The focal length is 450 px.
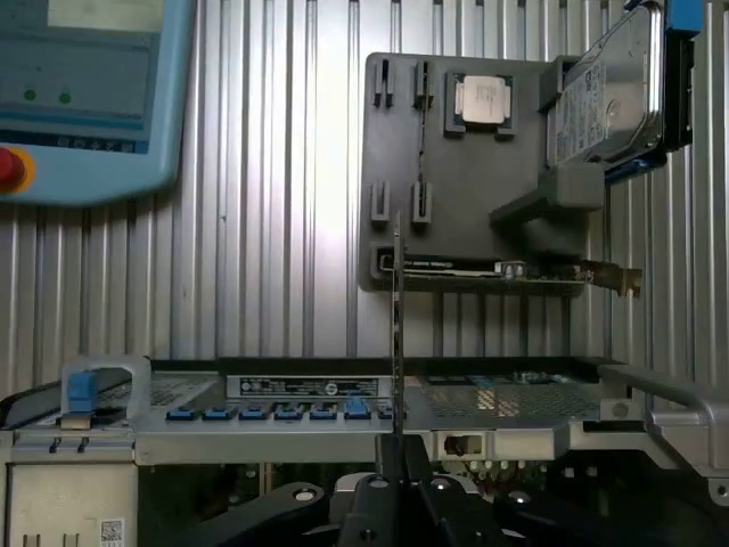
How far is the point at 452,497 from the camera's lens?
0.101 metres

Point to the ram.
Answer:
(398, 331)

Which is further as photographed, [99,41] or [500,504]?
[99,41]

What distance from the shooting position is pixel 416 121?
408 millimetres

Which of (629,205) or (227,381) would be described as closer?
(227,381)

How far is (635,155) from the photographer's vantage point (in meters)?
0.286

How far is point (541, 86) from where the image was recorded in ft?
1.334

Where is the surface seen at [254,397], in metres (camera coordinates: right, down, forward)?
(-0.094, 0.102, 0.386)

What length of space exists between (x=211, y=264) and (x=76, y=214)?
0.427 ft

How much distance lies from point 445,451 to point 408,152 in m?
0.267

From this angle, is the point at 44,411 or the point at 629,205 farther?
the point at 629,205

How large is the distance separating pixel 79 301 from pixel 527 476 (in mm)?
428

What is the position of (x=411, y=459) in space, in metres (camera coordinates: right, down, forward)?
(0.014, 0.051, 0.127)

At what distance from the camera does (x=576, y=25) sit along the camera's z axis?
0.426 m

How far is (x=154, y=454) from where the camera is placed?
0.233 metres

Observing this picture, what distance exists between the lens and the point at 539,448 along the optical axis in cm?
24.1

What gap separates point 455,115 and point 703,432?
29.7 cm

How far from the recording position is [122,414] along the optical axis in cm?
25.7
